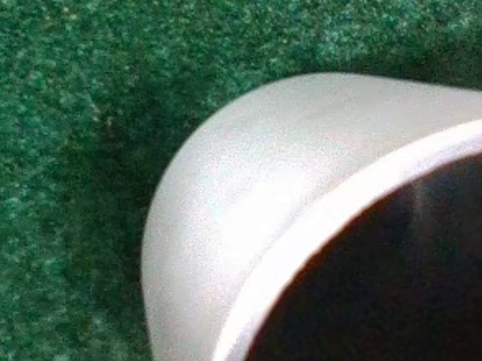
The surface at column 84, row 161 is 0.000 meters above the work surface.
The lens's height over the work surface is 0.188 meters.
